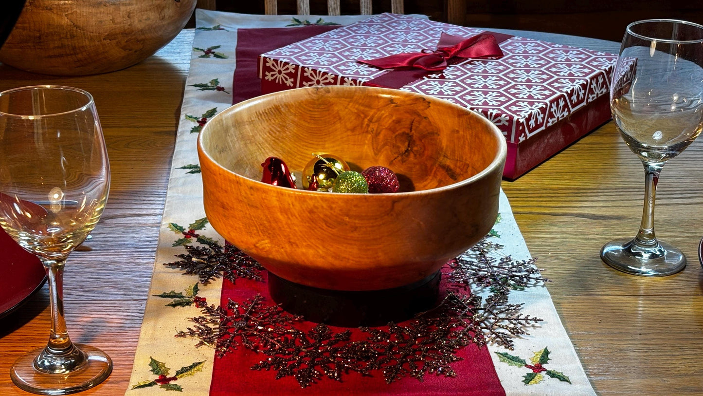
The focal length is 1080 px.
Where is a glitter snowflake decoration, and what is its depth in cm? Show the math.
Position in the image: (381, 342)
Opposite edges: (178, 334), (544, 280)
Apparent size = √((544 − 178)² + (334 − 280)²) = 370 px
Physical size ≈ 28.0 cm
Depth = focal length × physical size ÷ apparent size = 1080 × 28.0 ÷ 370 = 81.7 cm
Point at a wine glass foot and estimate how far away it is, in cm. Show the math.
Position in the image: (643, 258)
Opposite edges: (600, 253), (685, 263)
Apparent size = √((685 − 600)² + (263 − 253)²) = 86 px
Physical size ≈ 7.5 cm
Depth = focal length × physical size ÷ apparent size = 1080 × 7.5 ÷ 86 = 94.2 cm
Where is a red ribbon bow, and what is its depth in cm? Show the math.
Position in the image: (442, 53)
Opposite edges: (358, 60), (497, 44)
Apparent size = √((497 − 358)² + (60 − 44)²) = 140 px
Physical size ≈ 16.3 cm
Depth = focal length × physical size ÷ apparent size = 1080 × 16.3 ÷ 140 = 125.7 cm
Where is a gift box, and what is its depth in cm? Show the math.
Position in the image: (483, 86)
Opposite edges: (261, 55), (609, 109)
Apparent size = √((609 − 261)² + (109 − 55)²) = 352 px
Physical size ≈ 39.6 cm
Depth = focal length × physical size ÷ apparent size = 1080 × 39.6 ÷ 352 = 121.5 cm
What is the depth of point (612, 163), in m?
1.142
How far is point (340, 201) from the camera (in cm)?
74.5
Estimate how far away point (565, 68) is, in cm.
123.3
